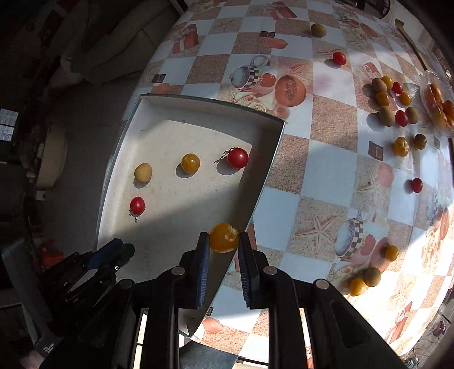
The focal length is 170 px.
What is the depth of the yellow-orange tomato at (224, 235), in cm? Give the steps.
Real size ≈ 2.1 cm
Endpoints: (224, 222), (224, 253)
Apparent size = 253 - 222 = 31 px
Depth = focal length × real size / apparent size = 170 × 2.1 / 31 = 11.5 cm
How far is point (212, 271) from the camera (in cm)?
20.1
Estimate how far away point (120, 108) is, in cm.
106.0
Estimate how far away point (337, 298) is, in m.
0.05
